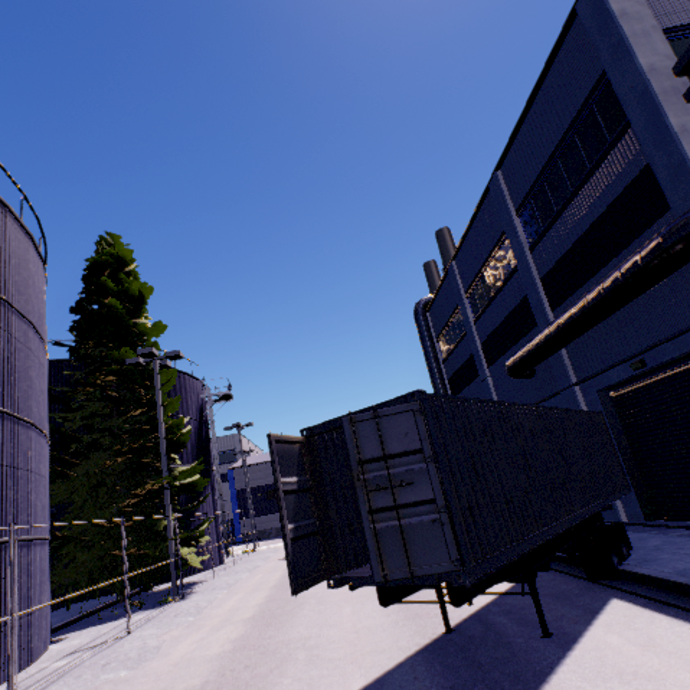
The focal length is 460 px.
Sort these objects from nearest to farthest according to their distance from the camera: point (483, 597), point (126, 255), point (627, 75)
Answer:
1. point (483, 597)
2. point (627, 75)
3. point (126, 255)

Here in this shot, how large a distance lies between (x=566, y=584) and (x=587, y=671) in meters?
4.94

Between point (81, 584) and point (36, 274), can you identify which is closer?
point (36, 274)

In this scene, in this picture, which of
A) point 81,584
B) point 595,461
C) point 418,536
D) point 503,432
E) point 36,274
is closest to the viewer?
point 418,536

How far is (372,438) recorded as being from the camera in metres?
6.19

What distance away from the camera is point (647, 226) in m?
13.9

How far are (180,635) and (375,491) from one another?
899 cm

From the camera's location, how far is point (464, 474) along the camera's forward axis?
258 inches

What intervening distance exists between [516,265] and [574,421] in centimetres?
1116

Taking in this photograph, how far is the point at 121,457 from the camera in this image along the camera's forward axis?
743 inches

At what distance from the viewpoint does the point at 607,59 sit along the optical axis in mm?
14037

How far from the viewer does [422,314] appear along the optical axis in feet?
117

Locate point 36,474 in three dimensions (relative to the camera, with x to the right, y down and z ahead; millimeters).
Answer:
(-8731, 3692, 12088)

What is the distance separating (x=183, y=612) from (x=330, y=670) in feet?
29.2

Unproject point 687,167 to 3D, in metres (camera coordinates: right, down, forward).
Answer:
(8.08, -4.16, 12.07)

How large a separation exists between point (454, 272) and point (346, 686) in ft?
82.4

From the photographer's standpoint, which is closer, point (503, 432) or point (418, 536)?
point (418, 536)

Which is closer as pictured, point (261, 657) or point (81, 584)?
point (261, 657)

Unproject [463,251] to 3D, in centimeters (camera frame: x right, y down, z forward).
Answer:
(664, -526, 2756)

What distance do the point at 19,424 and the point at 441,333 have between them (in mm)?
27890

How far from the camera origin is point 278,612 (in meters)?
12.1

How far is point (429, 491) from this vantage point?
5891mm

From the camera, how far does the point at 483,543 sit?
625 centimetres
